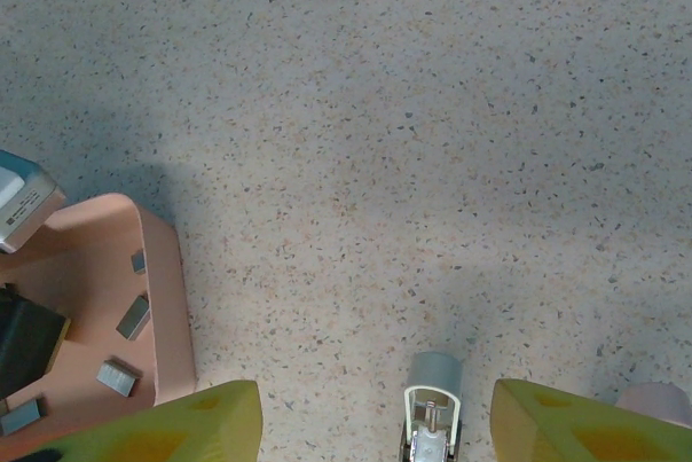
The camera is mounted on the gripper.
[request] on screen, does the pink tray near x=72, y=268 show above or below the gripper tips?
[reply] above
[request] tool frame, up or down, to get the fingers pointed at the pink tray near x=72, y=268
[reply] down
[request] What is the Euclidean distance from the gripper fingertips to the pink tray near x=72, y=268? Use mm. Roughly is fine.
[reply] 281 mm
